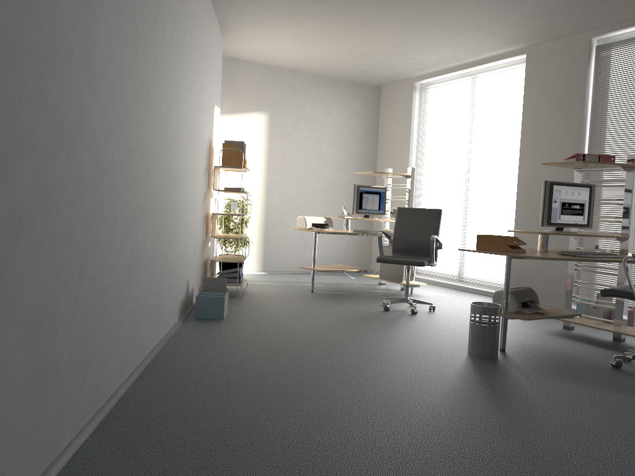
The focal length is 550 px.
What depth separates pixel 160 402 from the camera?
8.83ft

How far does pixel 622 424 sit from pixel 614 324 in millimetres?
2173

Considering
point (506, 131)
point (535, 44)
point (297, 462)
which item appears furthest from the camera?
point (506, 131)

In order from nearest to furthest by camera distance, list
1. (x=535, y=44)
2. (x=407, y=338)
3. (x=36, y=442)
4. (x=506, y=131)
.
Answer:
(x=36, y=442)
(x=407, y=338)
(x=535, y=44)
(x=506, y=131)

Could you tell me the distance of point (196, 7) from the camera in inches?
182

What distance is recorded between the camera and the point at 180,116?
4.13m

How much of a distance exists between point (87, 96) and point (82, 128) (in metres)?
0.14

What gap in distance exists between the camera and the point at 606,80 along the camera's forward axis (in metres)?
5.69

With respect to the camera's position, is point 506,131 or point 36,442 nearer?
point 36,442

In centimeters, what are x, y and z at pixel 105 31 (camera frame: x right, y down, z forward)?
(-90, -88, 233)

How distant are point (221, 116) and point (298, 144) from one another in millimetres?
1250

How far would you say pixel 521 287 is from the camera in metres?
4.47

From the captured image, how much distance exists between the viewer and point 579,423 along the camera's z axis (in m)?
2.70

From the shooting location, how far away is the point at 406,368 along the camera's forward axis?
11.5 ft

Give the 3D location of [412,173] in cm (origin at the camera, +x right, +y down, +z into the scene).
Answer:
(119, -81, 691)

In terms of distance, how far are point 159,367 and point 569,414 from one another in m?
2.27

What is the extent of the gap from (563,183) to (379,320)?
1.95m

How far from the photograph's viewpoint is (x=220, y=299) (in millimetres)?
4692

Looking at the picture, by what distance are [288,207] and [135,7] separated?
5448 millimetres

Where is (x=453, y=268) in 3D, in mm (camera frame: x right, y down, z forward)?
(1857, 419, 7504)

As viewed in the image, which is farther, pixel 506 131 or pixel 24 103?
pixel 506 131

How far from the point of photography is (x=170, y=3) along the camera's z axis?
3601mm

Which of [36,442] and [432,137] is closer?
[36,442]
